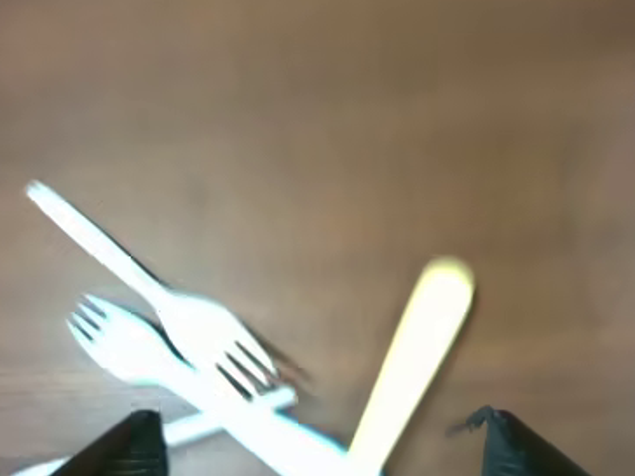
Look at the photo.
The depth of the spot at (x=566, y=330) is 0.223 m.
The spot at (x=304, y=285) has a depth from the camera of 0.252 m.
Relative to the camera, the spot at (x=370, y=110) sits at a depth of 0.276 m.
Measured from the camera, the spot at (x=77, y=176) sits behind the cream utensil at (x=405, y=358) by 0.066 m.
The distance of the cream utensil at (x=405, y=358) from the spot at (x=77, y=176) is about 0.192 m.
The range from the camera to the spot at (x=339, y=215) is 0.260 m.
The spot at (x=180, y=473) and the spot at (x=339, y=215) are 0.129 m apart.
